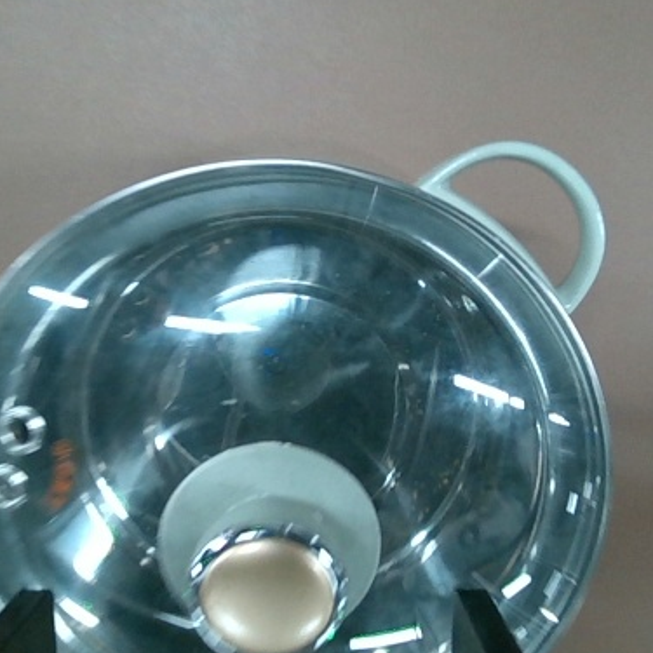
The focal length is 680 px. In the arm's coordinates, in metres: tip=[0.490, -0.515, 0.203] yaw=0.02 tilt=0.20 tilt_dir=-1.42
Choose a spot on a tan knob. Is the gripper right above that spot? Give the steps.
Tan knob: at (267, 594)
Going straight down, the gripper lands at: (257, 572)
Error right in the image ≈ 0.003 m
Error up in the image ≈ -0.006 m
Image right, in the arm's axes = (cos(yaw), sin(yaw)) = (cos(0.02), sin(0.02)) = (1.000, 0.020)
Image up, in the arm's axes = (-sin(yaw), cos(yaw)) = (-0.020, 1.000)
Move = error right × image right + error up × image up = 0.003 × (1.000, 0.020) + (-0.006) × (-0.020, 1.000) = (0.003, -0.006) m
Goal = tip + move = (0.490, -0.515) + (0.003, -0.006) = (0.493, -0.521) m
Length of the move = √(0.003² + (-0.006)²) = 0.007 m
Lined up (within 0.02 m)? 0.007 < 0.02, so yes
